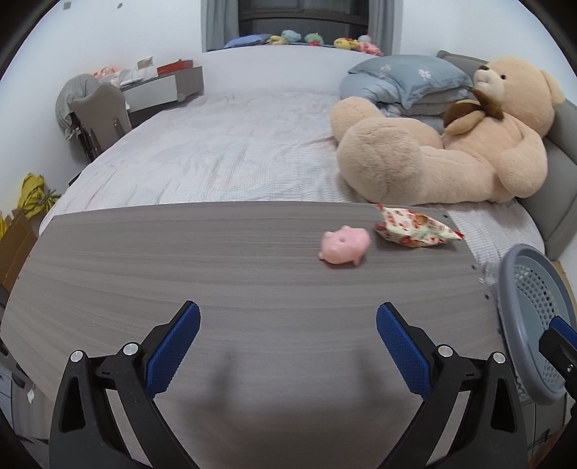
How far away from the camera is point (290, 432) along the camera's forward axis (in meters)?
0.115

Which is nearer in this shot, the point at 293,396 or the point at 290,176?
the point at 293,396

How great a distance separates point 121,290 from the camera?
0.609 feet

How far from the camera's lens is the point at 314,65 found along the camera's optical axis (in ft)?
3.972

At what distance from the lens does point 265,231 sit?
25.0cm

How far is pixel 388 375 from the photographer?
0.143 meters

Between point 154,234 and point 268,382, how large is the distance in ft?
0.718

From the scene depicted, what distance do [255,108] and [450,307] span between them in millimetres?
1168

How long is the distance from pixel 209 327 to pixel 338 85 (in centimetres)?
173.0

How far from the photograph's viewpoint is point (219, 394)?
0.132 m

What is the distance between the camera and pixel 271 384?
0.141 m

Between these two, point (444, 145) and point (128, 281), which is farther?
point (444, 145)

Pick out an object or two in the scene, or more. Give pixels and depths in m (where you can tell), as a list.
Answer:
- grey perforated basket (534, 325)
- grey wooden table (216, 274): 0.208 m
- printed snack wrapper (418, 230): 0.223 m
- large tan teddy bear (451, 144): 0.573 m
- small pink pig toy (344, 245): 0.203 m

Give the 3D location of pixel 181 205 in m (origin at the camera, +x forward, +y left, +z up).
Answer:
(0.282, 0.151, 0.051)

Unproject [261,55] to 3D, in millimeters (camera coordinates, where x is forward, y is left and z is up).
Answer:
(1164, 200, 1341)

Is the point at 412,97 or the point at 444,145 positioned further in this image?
the point at 412,97

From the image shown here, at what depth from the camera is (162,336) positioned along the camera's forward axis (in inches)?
2.97

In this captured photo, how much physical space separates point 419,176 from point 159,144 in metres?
0.861
